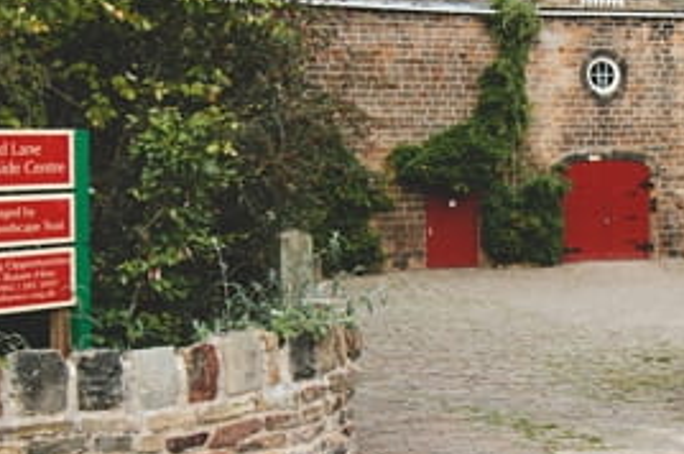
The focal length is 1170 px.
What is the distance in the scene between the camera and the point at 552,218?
2518 centimetres

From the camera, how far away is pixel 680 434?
9817mm

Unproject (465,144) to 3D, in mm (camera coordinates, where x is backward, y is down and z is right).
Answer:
(-24347, -1741, 2604)

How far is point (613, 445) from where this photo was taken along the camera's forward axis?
950 cm

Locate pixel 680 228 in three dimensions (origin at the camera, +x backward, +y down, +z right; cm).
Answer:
(-2668, 5, 789)

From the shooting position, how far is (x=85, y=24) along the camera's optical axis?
811cm

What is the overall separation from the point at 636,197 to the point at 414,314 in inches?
382

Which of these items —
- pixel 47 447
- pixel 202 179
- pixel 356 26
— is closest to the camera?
pixel 47 447

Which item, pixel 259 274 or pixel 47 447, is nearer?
pixel 47 447

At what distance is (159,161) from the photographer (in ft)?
25.0

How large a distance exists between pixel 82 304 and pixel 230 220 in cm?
194

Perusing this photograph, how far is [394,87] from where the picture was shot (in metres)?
24.0

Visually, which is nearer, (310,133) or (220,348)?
(220,348)

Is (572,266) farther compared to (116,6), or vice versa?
(572,266)

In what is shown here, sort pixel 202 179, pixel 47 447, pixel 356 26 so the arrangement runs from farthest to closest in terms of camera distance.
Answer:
pixel 356 26, pixel 202 179, pixel 47 447

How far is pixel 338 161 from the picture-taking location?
10.3 meters

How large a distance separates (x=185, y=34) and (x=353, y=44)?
53.8 feet

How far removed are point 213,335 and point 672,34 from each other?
71.5 ft

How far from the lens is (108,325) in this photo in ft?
24.3

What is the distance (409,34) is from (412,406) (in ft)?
48.0

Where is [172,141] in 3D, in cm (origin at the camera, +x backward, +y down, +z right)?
(-752, -55, -107)

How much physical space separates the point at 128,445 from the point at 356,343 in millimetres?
1813

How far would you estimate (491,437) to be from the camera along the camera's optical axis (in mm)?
9839
